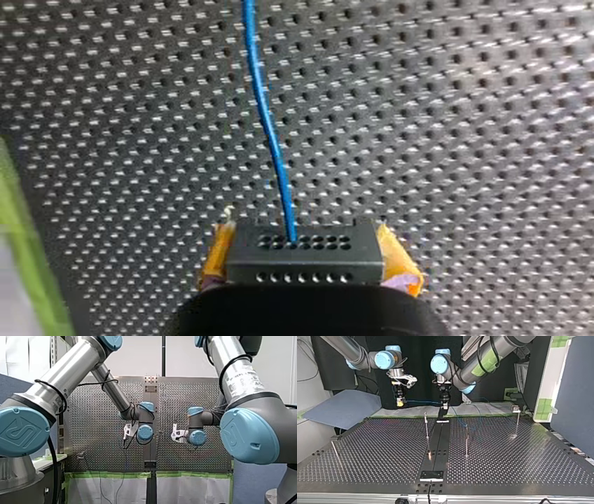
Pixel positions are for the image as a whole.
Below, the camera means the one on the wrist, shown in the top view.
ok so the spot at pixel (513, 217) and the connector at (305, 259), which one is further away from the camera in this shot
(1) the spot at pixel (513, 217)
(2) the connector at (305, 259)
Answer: 1
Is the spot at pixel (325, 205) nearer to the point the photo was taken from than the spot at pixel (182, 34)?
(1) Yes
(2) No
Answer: 2
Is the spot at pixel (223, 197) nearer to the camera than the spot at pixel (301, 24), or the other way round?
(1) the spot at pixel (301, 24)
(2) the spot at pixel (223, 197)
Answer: 1
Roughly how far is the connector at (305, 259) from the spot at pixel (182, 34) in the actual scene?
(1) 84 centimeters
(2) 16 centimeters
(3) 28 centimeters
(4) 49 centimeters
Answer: 3
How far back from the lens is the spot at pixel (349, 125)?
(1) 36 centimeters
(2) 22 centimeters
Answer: 1
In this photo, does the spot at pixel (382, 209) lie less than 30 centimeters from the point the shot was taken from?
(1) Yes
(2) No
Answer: 2
